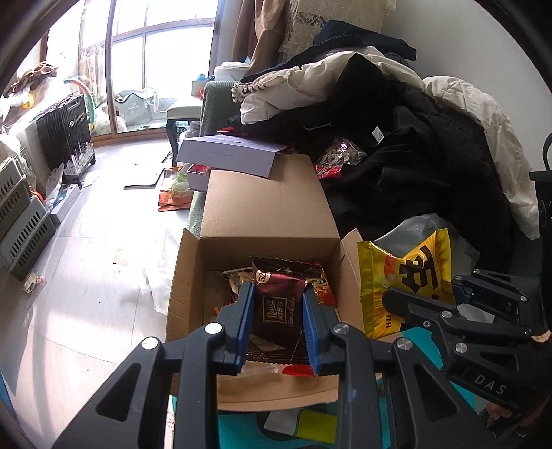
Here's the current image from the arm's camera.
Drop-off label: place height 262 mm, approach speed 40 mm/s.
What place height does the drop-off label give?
262 mm
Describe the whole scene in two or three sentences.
A black gripper reaches over a cardboard box with several packets in it, and another black gripper on the right is by a yellow packet. Behind the box is a heap of black and cream fabric. On the left are a pale shiny floor, a dark suitcase-like object and bright windows.
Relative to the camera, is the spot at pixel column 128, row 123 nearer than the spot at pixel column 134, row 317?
no
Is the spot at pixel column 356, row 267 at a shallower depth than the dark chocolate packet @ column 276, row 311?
no
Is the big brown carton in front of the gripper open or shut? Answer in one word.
Open
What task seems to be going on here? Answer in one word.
Packing
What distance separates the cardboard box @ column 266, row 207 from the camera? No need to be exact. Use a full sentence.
Looking through the camera, the cardboard box @ column 266, row 207 is about 361 millimeters away.
